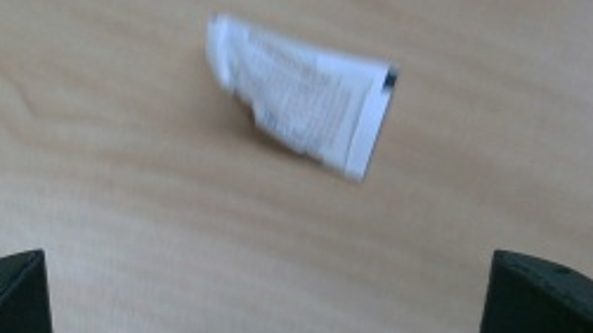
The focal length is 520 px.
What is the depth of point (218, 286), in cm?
14.3
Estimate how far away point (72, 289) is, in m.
0.14
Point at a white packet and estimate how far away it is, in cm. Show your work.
Pixel: (315, 90)
Edges: (216, 75), (379, 123)
Apparent span = √((379 - 216)² + (123 - 75)²) = 170 px
Physical span ≈ 5.5 cm
Depth = focal length × physical span / apparent span = 520 × 5.5 / 170 = 16.8 cm
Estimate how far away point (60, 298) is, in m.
0.14
